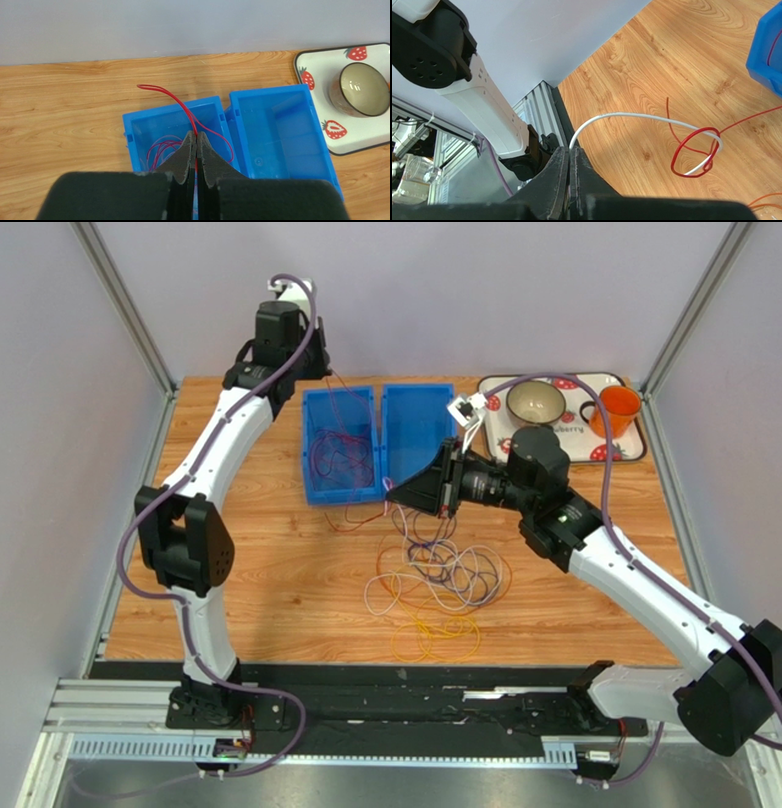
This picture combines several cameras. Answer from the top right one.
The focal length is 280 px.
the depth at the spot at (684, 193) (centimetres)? Approximately 42.4 cm
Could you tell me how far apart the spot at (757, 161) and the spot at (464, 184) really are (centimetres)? Approximately 77.1 cm
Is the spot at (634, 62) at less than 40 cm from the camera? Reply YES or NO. NO
